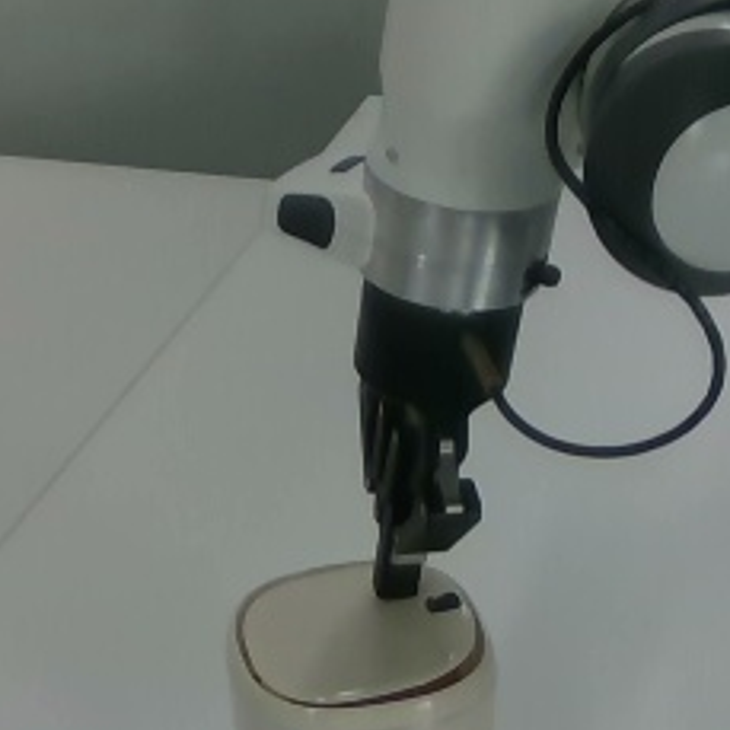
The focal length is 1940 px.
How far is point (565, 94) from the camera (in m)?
0.803
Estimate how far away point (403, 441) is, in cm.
91.5
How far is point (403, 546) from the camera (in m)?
0.935
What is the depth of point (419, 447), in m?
0.905
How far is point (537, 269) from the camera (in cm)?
85.4
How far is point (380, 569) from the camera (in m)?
0.978
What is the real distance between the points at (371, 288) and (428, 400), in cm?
5.7
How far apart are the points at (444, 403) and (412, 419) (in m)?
0.031
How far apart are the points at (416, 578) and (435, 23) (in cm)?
29.3
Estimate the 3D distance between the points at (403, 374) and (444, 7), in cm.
17.0
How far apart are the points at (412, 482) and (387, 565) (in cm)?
6.4
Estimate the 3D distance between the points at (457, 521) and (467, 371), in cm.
7.0
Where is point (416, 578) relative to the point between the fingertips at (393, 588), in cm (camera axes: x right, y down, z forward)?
1.0, -0.4, -1.9
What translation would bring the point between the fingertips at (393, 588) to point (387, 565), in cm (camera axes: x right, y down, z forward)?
-0.5, -1.1, -1.9
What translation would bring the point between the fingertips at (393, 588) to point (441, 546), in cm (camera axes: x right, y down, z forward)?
1.9, -1.9, -5.5
